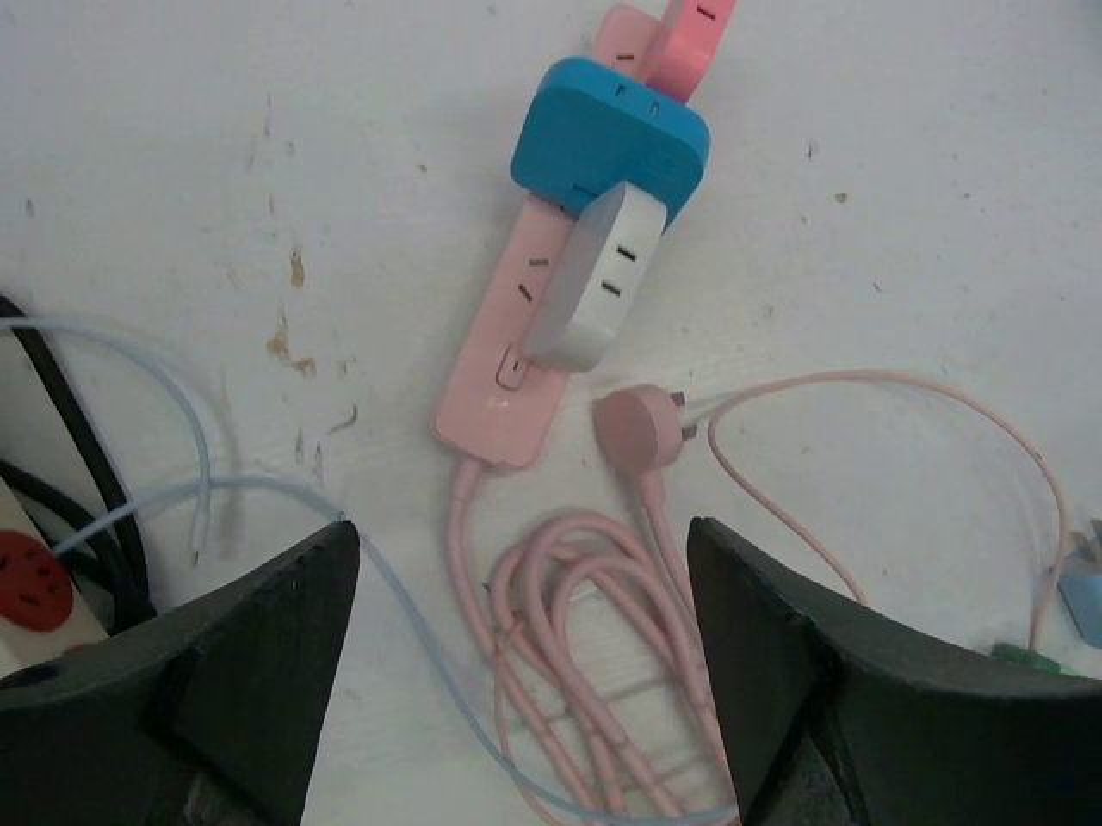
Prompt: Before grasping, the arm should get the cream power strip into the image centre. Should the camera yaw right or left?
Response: left

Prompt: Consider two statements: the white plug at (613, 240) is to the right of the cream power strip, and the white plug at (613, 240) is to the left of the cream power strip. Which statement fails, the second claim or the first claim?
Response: the second claim

